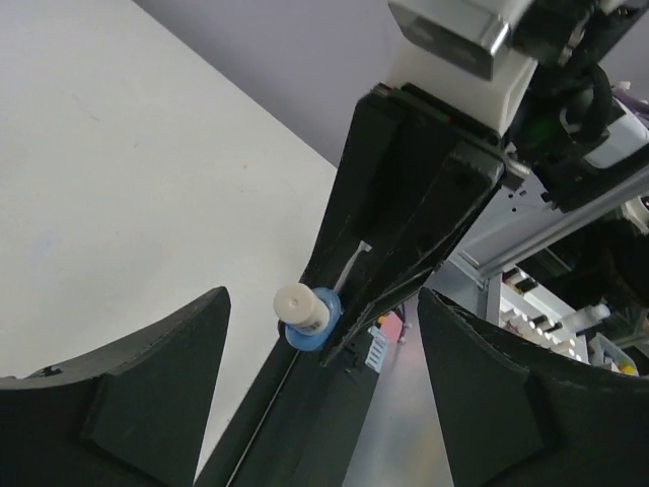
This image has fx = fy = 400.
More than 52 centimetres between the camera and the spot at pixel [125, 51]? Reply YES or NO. YES
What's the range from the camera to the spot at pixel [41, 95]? Depth: 56.2 centimetres.
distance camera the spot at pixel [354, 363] About 59.7 centimetres from the camera.
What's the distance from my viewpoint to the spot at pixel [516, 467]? Approximately 7.3 centimetres.
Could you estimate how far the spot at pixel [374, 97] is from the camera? I'd estimate 17.5 centimetres.
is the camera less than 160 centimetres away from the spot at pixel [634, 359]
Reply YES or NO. NO
